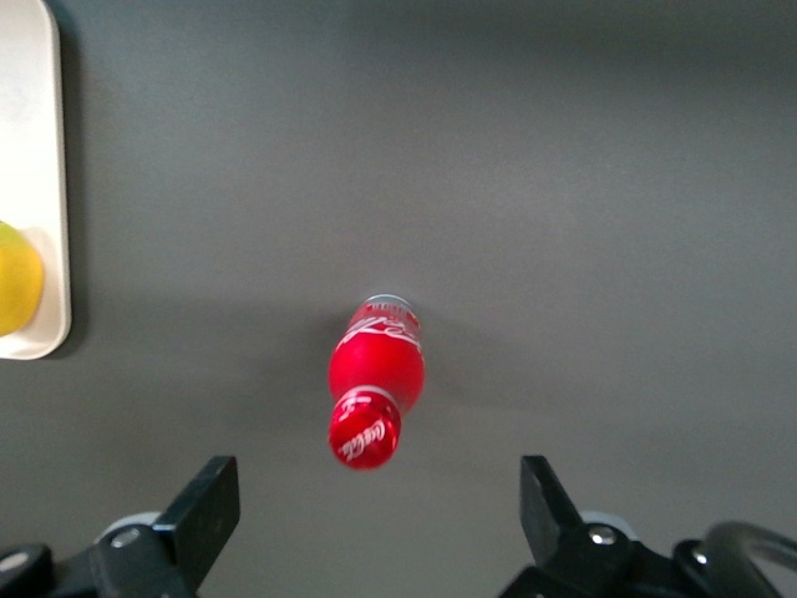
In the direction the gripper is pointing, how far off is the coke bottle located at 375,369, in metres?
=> approx. 0.067 metres
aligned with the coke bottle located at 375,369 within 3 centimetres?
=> yep
